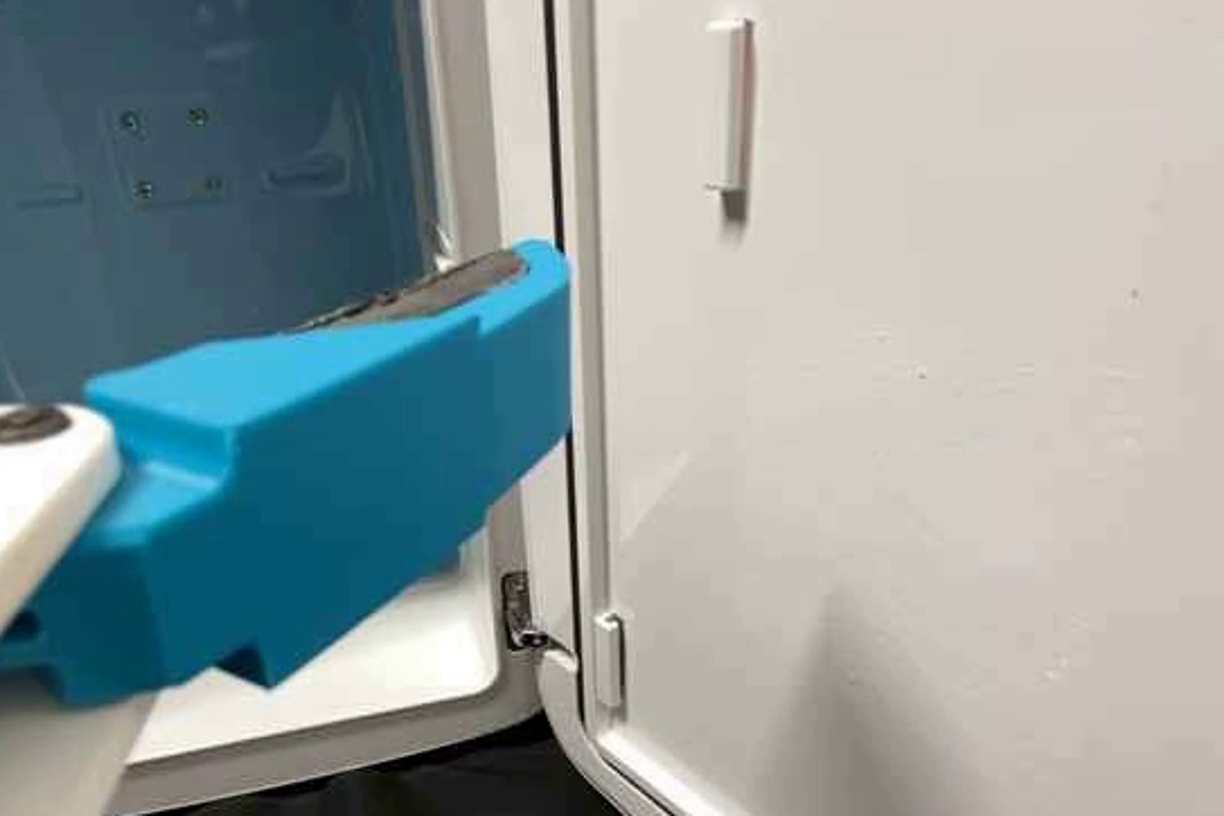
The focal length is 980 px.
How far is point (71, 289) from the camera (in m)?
0.483
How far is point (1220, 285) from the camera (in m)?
0.153
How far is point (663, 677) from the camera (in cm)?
30.9
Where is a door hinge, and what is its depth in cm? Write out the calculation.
Location: (526, 636)
Opposite edges: (503, 579), (537, 648)
Span in pixels = sqrt((537 - 503)^2 + (648 - 579)^2) = 77 px
Actual span: about 2.8 cm
Depth = focal length * actual span / span in pixels = 980 * 2.8 / 77 = 35.6 cm
